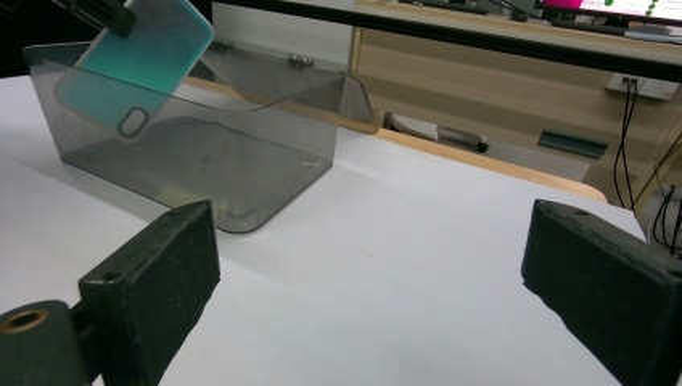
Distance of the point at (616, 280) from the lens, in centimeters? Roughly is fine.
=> about 7 centimeters
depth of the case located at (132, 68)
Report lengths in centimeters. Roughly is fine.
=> about 31 centimeters
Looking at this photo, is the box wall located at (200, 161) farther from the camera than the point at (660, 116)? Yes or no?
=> no
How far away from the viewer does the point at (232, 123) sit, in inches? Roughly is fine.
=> about 9 inches
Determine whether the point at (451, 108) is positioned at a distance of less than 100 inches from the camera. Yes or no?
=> yes
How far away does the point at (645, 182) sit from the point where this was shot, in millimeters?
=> about 1201 millimeters
